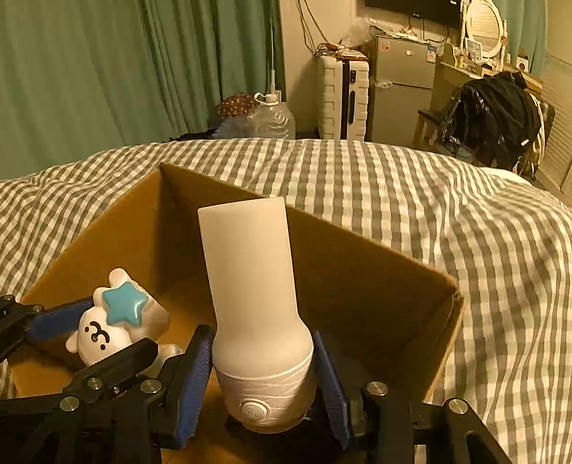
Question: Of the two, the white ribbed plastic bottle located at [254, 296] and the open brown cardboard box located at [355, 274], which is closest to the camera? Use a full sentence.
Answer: In the depth comparison of the white ribbed plastic bottle located at [254, 296] and the open brown cardboard box located at [355, 274], the closer one is the white ribbed plastic bottle.

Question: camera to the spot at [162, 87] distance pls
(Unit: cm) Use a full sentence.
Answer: The distance from the camera to the spot at [162, 87] is 173.2 centimetres.

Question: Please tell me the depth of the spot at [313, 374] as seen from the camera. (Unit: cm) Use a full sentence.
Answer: In this image, the depth of the spot at [313, 374] is roughly 10.1 centimetres.

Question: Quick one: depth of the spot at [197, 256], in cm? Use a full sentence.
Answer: The range from the camera to the spot at [197, 256] is 26.0 centimetres.

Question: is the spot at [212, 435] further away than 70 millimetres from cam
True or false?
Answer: True

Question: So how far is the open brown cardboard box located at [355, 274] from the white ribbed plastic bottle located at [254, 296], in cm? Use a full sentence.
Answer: The actual distance between the open brown cardboard box located at [355, 274] and the white ribbed plastic bottle located at [254, 296] is close to 7.2 centimetres.

